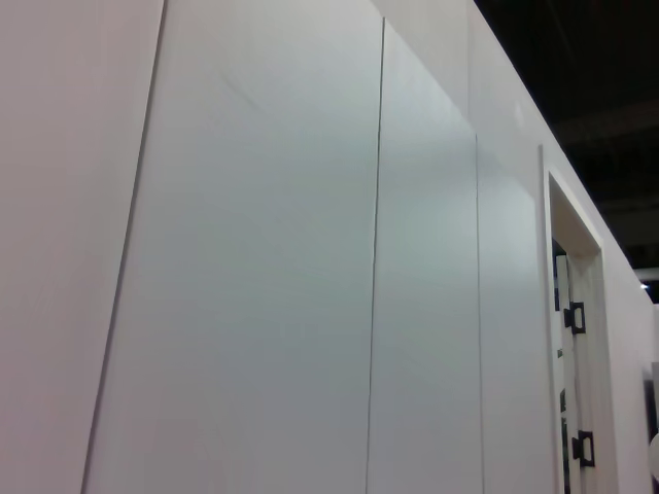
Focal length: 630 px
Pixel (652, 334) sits three hundred three centimetres from the camera.
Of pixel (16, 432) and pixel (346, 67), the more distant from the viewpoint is pixel (346, 67).
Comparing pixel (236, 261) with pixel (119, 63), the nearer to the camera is pixel (119, 63).
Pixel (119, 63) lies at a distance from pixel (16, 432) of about twenty-eight centimetres.
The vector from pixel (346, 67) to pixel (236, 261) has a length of thirty-six centimetres.
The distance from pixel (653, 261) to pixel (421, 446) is five hundred thirty-eight centimetres.
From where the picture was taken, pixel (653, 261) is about five hundred fifty centimetres away.
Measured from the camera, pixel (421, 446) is eighty-six centimetres away.
